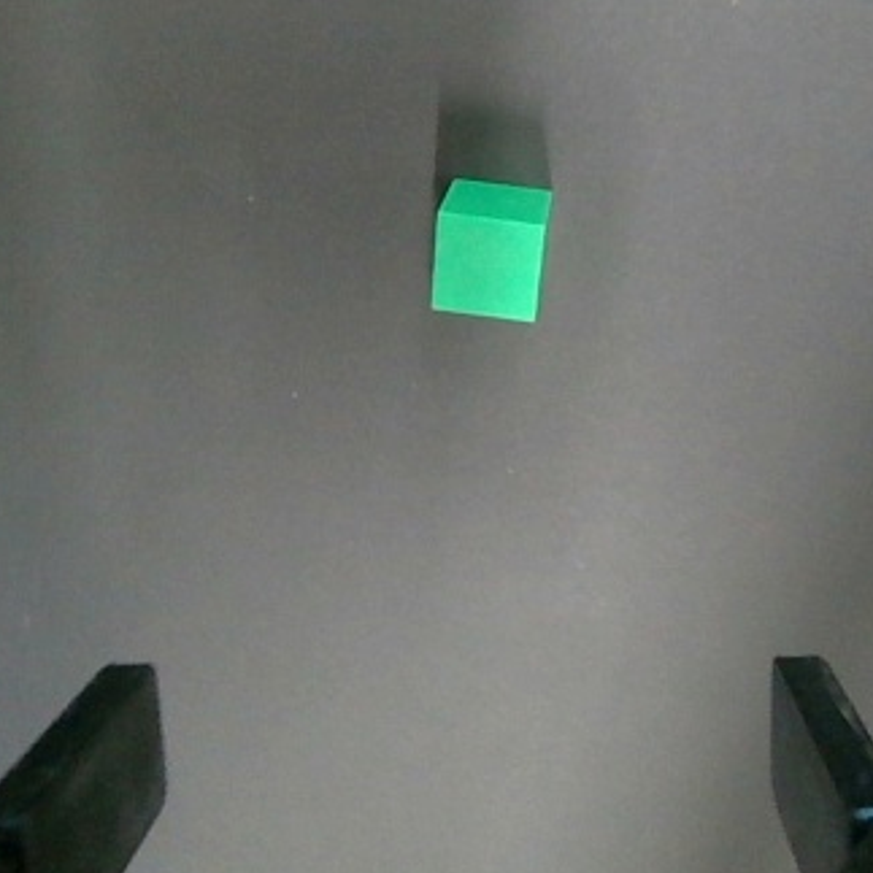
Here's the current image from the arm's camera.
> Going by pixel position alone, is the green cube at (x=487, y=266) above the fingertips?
Yep.
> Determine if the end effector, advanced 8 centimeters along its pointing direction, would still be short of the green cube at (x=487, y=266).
Yep.
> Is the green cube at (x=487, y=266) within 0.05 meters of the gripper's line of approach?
Nope.
